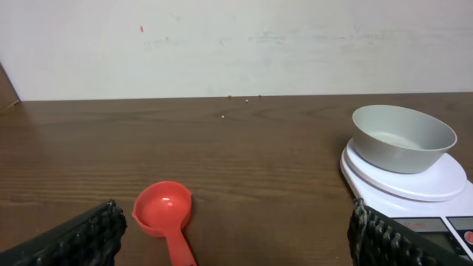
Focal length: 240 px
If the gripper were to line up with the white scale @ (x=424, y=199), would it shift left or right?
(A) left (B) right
(B) right
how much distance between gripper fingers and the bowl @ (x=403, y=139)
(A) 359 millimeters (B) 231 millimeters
(A) 359 millimeters
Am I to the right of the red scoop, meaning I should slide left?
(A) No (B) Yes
(B) Yes
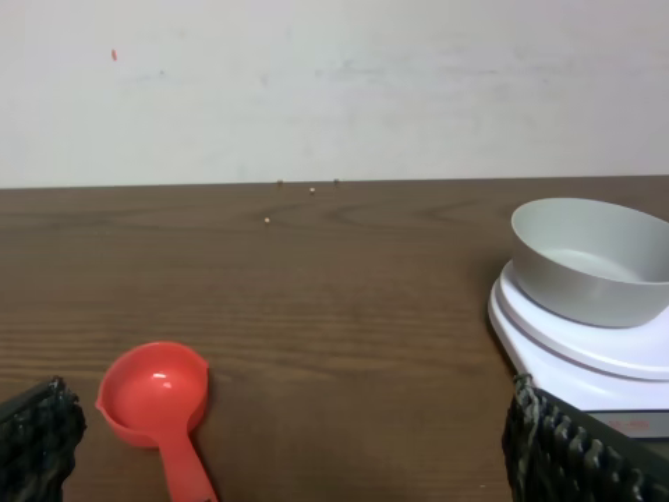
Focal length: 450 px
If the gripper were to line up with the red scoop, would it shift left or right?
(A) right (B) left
(B) left
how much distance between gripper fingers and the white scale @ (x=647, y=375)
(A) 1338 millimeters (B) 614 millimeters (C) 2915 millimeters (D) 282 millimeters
(D) 282 millimeters
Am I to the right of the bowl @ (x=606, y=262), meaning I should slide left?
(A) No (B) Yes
(A) No
